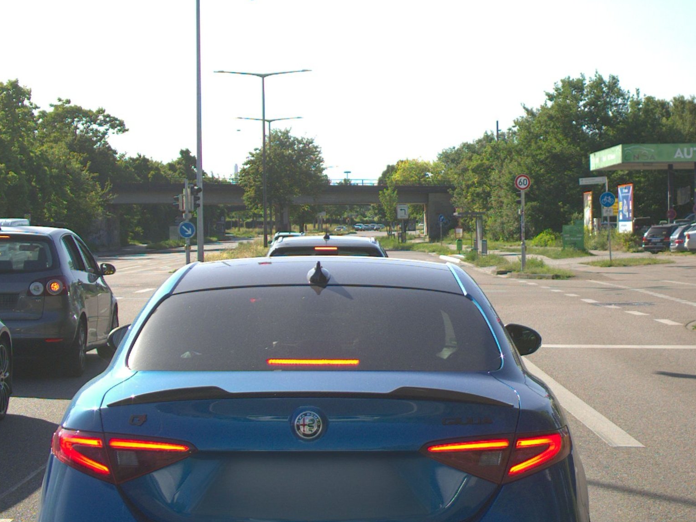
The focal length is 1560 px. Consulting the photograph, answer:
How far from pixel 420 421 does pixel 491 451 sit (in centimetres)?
24

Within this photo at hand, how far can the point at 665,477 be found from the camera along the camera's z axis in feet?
32.6

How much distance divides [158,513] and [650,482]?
5.64 m

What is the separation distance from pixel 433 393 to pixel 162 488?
917 millimetres

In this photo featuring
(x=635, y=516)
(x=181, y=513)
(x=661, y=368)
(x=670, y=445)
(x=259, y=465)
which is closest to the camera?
(x=259, y=465)

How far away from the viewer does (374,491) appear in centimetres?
454

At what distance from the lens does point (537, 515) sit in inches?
183

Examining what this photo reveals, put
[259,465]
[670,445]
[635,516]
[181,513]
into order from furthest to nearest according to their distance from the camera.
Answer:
1. [670,445]
2. [635,516]
3. [181,513]
4. [259,465]

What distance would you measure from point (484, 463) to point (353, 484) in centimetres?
40

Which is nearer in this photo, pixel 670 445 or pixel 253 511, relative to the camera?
pixel 253 511

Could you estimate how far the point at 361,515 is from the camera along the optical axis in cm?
458

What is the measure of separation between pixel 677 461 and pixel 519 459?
6317 mm

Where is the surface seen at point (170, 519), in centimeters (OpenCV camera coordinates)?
(-52, 76, 464)

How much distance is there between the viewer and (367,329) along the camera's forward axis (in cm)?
499

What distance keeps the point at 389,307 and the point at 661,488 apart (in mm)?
4955

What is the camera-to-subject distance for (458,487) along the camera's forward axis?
15.1 feet

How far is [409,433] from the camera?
4608 mm

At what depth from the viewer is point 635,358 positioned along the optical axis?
1930 cm

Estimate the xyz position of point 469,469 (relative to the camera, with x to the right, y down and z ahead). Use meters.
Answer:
(0.35, 0.60, 4.51)

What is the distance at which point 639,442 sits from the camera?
11500 mm

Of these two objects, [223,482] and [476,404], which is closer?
[223,482]

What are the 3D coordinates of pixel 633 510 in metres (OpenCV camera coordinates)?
(1.59, 1.38, 8.68)

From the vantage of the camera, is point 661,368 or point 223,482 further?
point 661,368
